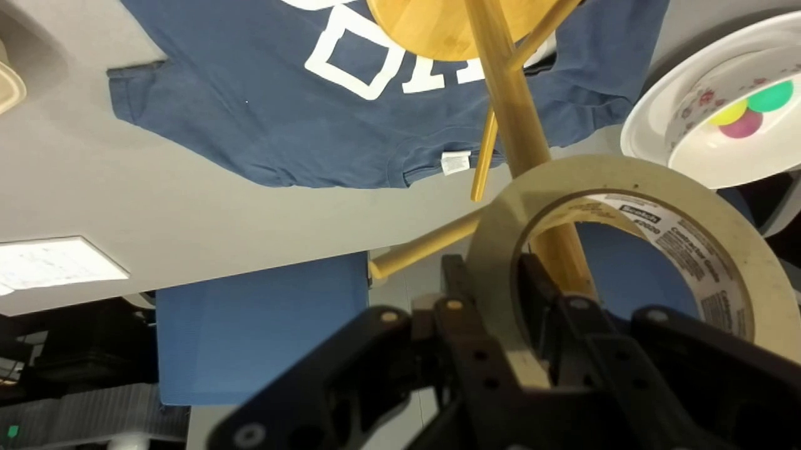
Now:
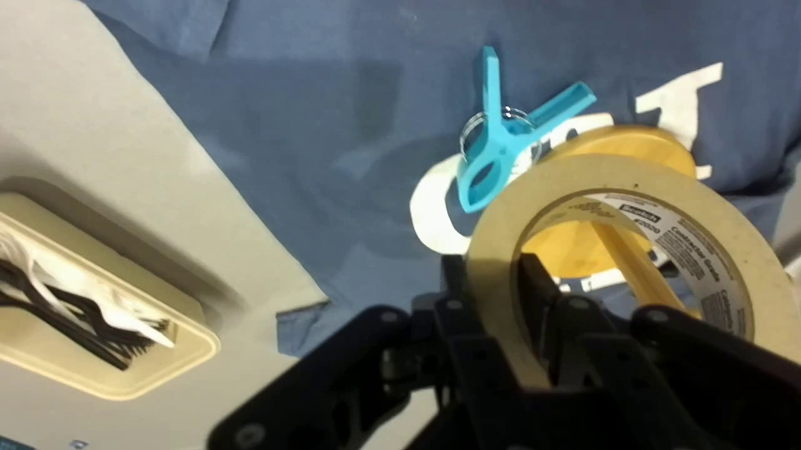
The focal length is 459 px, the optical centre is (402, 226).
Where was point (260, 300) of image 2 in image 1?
[83, 48]
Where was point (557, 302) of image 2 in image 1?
on the gripper
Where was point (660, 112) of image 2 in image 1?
out of view
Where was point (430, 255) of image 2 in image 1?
[282, 10]
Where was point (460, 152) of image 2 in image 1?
out of view
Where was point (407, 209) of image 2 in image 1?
out of view
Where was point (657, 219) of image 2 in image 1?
moved
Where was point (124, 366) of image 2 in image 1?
out of view
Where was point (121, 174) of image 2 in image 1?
out of view
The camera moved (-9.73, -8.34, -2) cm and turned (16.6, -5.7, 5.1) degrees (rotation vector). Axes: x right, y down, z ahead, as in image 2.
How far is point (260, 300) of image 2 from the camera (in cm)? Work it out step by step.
In image 1: (83, 48)
Lens distortion: small
Without the rotation = (83, 48) rotated by (-16.6, 5.7, -5.1) degrees = (154, 218)
Disparity in x = 154 − 260 = -106 px
Pixels from centre = 154 − 402 = -248 px
Depth = (focal length × move right − pixels from centre × move ahead) ÷ disparity = (459 × (-9.73) − (-248) × (-2)) ÷ (-106) = (-4466.07 − 496) ÷ (-106) = -4962.07 ÷ (-106) = 46.8 cm
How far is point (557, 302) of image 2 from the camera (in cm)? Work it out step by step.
In image 1: it moves with the camera, so can't triangulate
Depth ≈ 13.0 cm
